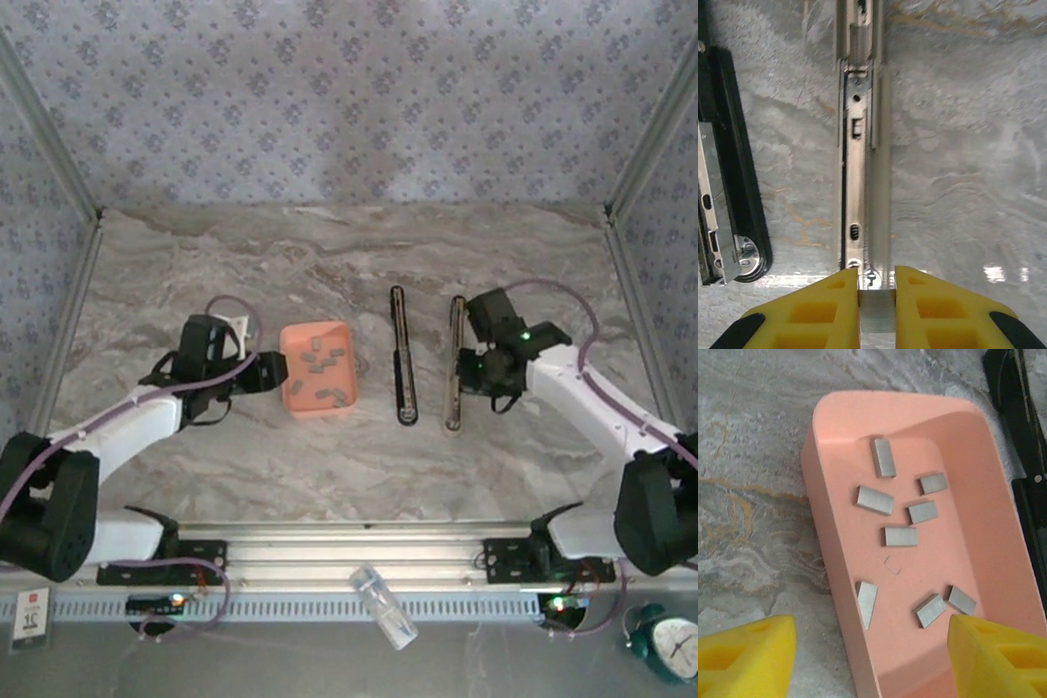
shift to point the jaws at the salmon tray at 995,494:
Right by 86 millimeters, up by 5 millimeters.
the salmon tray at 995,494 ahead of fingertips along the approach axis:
120 millimeters.
